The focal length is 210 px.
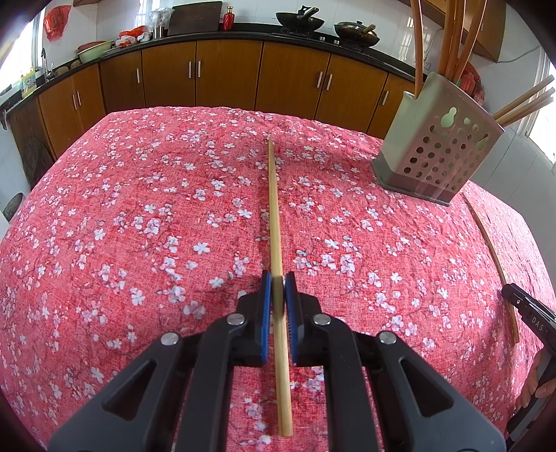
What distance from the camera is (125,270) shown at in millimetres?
119

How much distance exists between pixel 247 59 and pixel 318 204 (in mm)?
1223

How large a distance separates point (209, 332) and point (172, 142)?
0.229 meters

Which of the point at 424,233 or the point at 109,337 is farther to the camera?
the point at 424,233

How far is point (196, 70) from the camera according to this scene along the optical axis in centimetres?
96.2

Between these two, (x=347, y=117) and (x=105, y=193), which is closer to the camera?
(x=105, y=193)

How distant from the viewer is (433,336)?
119mm

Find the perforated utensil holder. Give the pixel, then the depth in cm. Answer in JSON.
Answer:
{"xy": [441, 146], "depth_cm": 16.9}

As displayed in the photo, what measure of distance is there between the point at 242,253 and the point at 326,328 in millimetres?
88

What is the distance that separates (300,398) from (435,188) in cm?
27.2

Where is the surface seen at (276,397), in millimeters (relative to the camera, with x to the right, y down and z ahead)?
(-1, 93, 90)

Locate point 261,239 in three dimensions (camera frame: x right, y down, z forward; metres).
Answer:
(-0.011, 0.009, 0.155)

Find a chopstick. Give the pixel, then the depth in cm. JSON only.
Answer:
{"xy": [276, 216], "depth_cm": 16.1}

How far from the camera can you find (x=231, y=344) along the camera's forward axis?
6.4 cm

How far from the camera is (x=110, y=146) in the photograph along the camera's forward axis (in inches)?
8.02

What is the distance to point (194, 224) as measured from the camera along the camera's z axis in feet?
0.502

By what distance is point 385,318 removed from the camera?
0.127m

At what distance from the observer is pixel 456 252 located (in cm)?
18.1

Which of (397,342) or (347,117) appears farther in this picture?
(347,117)
